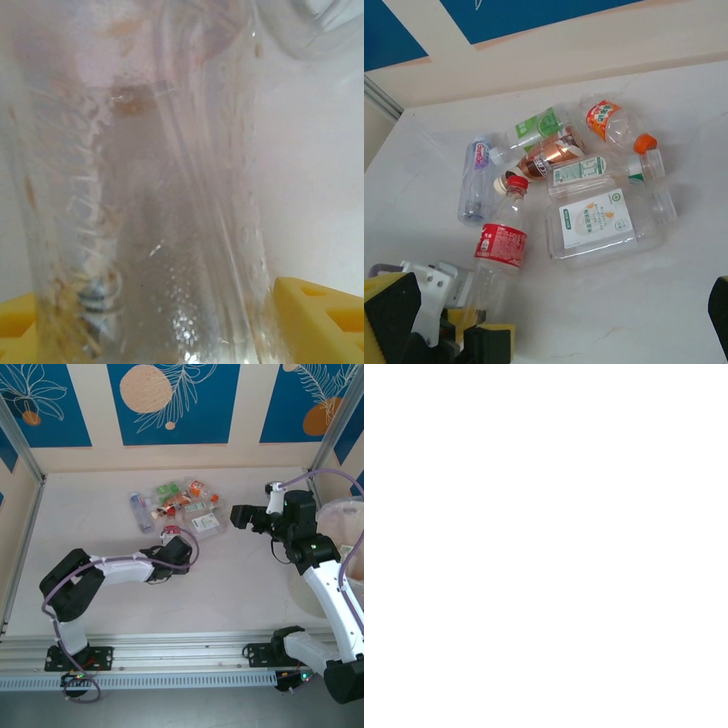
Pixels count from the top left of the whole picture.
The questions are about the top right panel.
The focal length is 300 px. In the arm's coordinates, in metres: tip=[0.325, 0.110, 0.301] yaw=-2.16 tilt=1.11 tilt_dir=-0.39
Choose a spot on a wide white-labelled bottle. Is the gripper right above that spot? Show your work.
Wide white-labelled bottle: at (595, 220)
Where the gripper would land: (662, 356)
Gap right in the picture: about -0.050 m
Gap up in the picture: about 0.147 m
Picture right, in the arm's axes = (cos(yaw), sin(yaw)) = (cos(-2.16), sin(-2.16)) = (-0.556, -0.831)
Picture up, in the arm's axes = (-sin(yaw), cos(yaw)) = (0.831, -0.556)
Move = gap right * picture right + gap up * picture up = -0.050 * (-0.556, -0.831) + 0.147 * (0.831, -0.556) = (0.150, -0.040) m
Goal = tip + move = (0.325, 0.110) + (0.150, -0.040) = (0.475, 0.070) m
Length of the move = sqrt(0.150^2 + (-0.040)^2) = 0.155 m
Lined up (within 0.02 m)? 0.155 >= 0.02, so no
